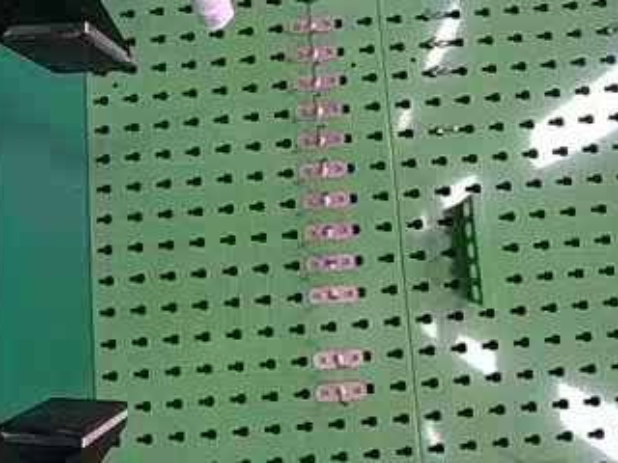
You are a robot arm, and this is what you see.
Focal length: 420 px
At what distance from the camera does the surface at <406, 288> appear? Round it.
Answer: roughly 65 centimetres
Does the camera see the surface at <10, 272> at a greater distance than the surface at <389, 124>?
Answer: no
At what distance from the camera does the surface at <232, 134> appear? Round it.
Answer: roughly 70 centimetres
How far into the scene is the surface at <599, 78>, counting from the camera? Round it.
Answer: roughly 66 centimetres
